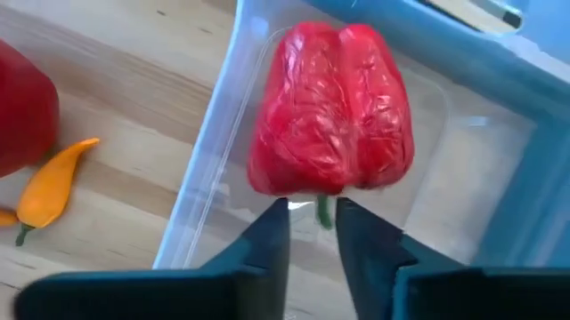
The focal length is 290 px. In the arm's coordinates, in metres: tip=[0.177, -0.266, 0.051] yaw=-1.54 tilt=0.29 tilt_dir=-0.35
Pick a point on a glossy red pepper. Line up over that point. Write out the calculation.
Glossy red pepper: pixel (331, 112)
Going straight down, the gripper lands at: (297, 185)
Gap right in the picture ≈ 0.002 m
Gap up in the picture ≈ 0.035 m
Picture right, in the arm's axes = (cos(yaw), sin(yaw)) = (cos(-1.54), sin(-1.54)) = (0.031, -1.000)
Picture up, in the arm's axes = (-sin(yaw), cos(yaw)) = (1.000, 0.031)
Move = gap right · picture right + gap up · picture up = 0.002 · (0.031, -1.000) + 0.035 · (1.000, 0.031) = (0.035, -0.001) m
Goal = tip + move = (0.177, -0.266) + (0.035, -0.001) = (0.212, -0.267) m
Distance to move = √(0.035² + (-0.001)²) = 0.035 m
Lined up already (within 0.02 m)? 0.035 ≥ 0.02, so no
